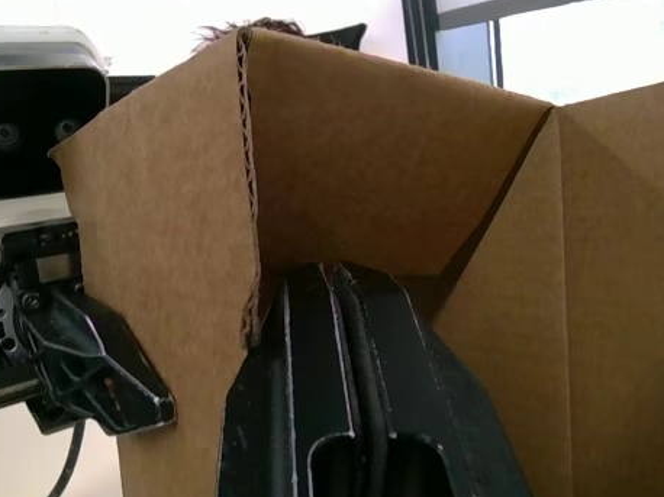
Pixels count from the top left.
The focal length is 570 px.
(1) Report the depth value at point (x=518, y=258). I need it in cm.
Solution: 10.9
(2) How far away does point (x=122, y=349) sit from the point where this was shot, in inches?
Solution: 4.5
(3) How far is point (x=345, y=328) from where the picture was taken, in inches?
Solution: 2.9
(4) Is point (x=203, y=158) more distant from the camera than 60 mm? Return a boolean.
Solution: True
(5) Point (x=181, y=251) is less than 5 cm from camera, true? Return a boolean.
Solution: False
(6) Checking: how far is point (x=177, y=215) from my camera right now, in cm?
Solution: 9.1
